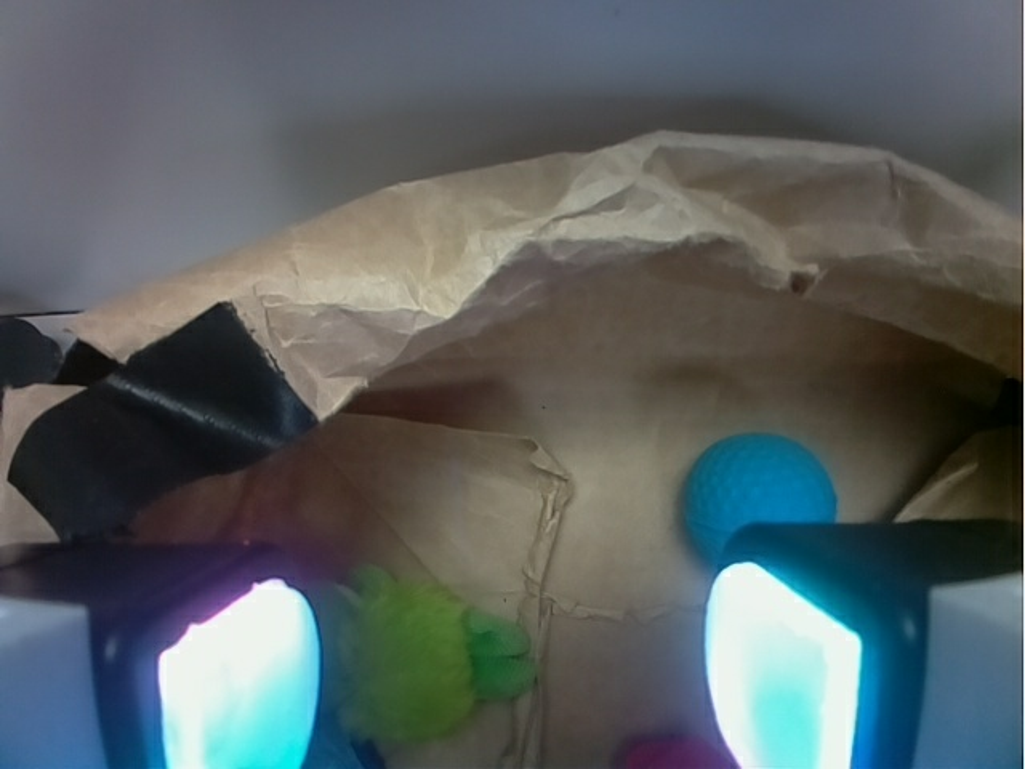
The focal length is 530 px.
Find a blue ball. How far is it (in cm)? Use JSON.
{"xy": [756, 476], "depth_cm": 13.6}
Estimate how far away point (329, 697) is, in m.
0.14
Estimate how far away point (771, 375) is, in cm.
16.3
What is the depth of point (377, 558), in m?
0.17
